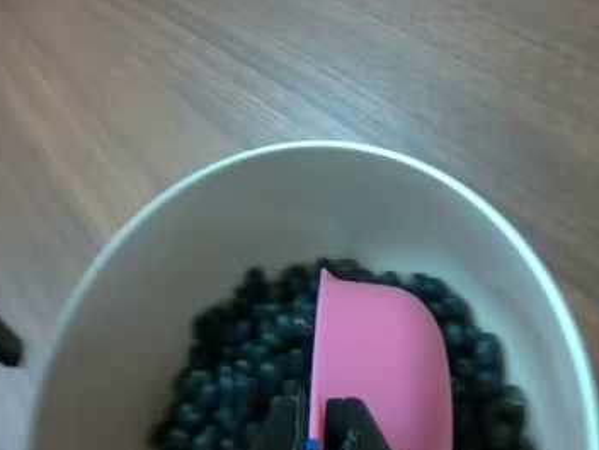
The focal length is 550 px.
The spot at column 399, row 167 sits 16.4 centimeters from the camera.
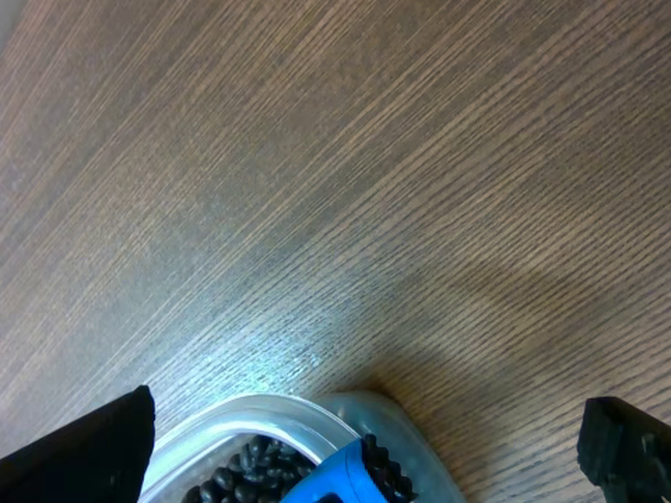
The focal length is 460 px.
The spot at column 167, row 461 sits 15.0 centimeters from the camera.
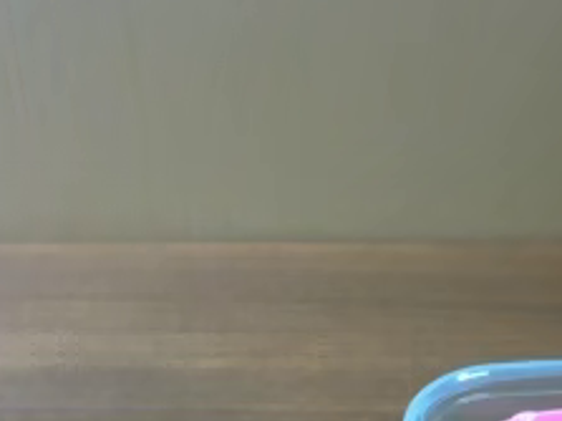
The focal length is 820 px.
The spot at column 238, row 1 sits 59.6 centimeters from the camera.
